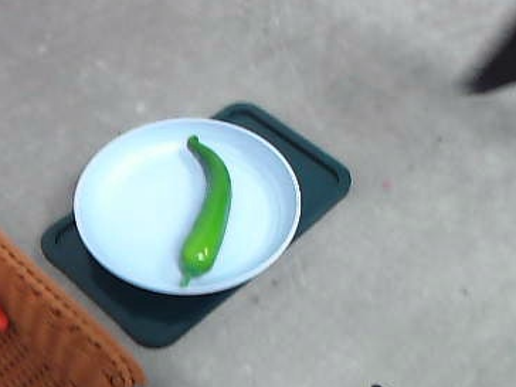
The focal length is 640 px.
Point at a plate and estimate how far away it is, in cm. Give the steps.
Position in the image: (141, 189)
Edge pixels: (74, 206), (299, 206)
Size in the image = 299 - 74 = 225 px
True size ≈ 20.6 cm
Distance from the camera = focal length * true size / size in the image = 640 * 20.6 / 225 = 58.6 cm
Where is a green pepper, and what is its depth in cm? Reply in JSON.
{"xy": [200, 248], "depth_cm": 55.0}
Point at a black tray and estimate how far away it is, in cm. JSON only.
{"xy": [156, 319], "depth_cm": 53.8}
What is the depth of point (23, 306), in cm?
49.7
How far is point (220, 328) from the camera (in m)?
0.54
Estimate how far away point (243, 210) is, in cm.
60.5
